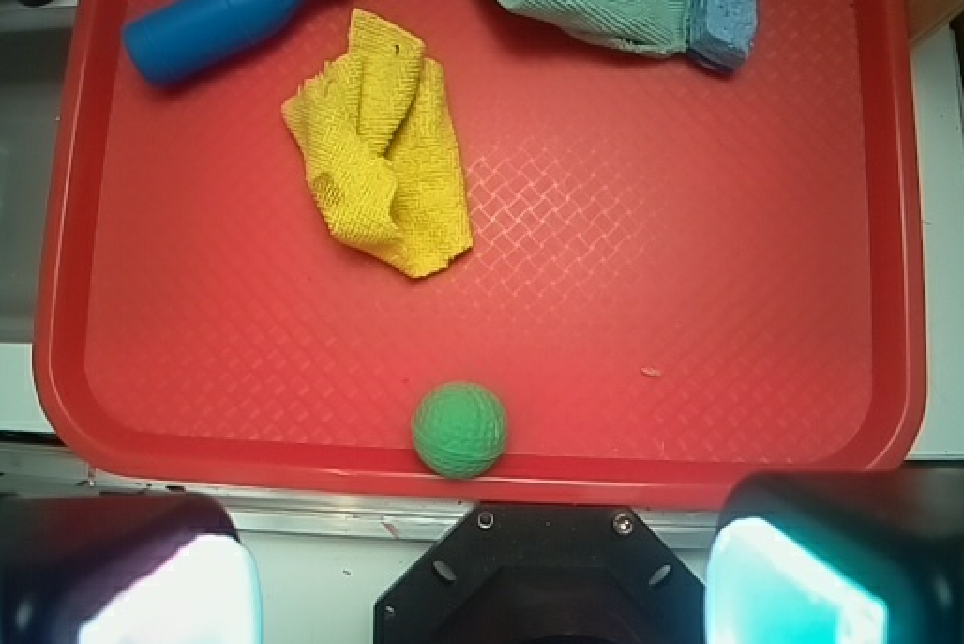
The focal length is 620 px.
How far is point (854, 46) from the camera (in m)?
0.298
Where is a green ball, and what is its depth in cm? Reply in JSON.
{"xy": [458, 427], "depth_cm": 25.7}
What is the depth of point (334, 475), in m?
0.271
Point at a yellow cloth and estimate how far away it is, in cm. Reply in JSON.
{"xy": [383, 143], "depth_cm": 27.8}
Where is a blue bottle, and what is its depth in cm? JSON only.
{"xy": [227, 17], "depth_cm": 28.9}
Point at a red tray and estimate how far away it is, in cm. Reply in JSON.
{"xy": [677, 282], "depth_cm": 28.8}
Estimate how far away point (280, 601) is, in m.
0.285
